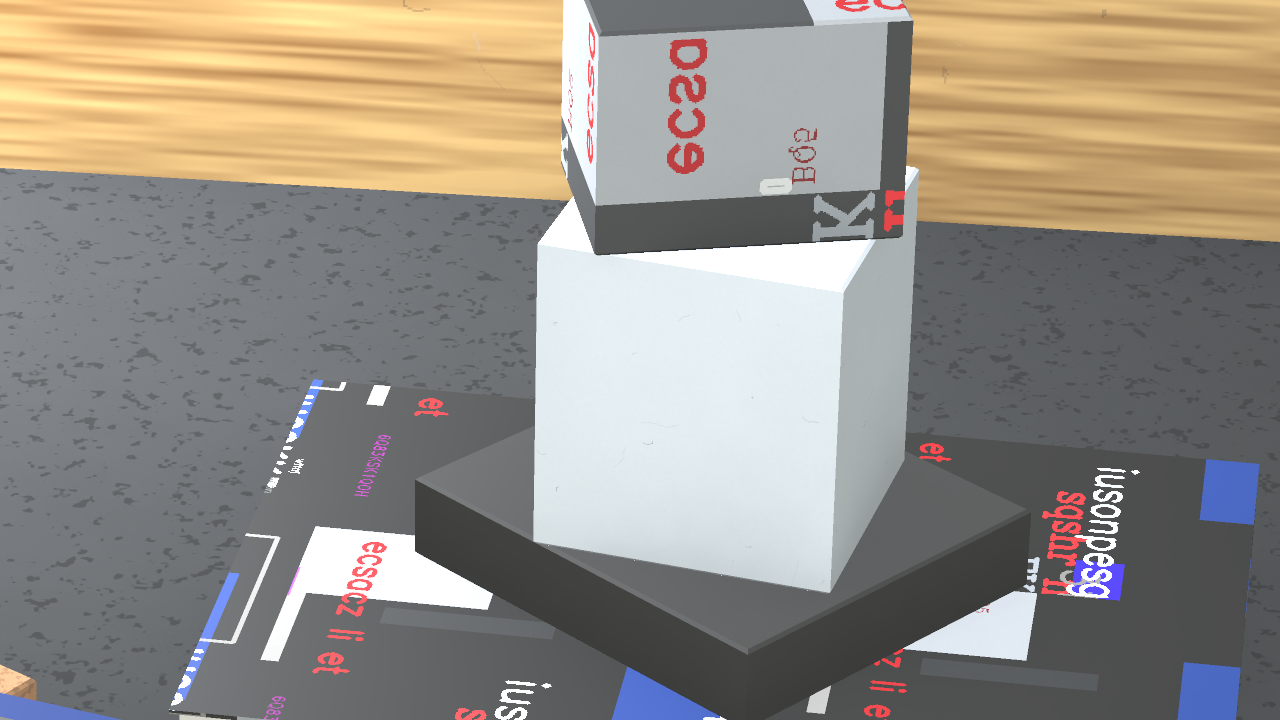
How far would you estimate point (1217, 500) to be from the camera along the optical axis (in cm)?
126.9

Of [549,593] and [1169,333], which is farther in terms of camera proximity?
[1169,333]

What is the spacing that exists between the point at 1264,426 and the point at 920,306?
0.108 meters

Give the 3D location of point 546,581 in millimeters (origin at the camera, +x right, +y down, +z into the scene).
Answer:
(-21, 51, 1204)

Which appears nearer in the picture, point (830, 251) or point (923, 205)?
point (830, 251)

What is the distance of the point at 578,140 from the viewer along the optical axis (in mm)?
1170

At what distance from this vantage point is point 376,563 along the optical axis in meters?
1.233

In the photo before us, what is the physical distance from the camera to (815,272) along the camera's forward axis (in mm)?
1154

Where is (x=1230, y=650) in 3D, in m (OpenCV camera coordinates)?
(0.136, 0.067, 1.206)

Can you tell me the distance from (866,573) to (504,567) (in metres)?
0.086

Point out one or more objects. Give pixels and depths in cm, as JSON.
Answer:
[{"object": "box", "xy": [735, 121], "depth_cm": 114.8}]

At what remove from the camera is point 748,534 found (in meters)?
1.182

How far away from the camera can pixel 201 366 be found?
4.518 feet

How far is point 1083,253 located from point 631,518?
29.4 cm

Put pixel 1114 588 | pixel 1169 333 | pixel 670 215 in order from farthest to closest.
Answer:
pixel 1169 333 → pixel 1114 588 → pixel 670 215

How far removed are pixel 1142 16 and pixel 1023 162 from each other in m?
0.055

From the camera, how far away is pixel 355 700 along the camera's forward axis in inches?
46.40

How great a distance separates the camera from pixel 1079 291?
1.427m
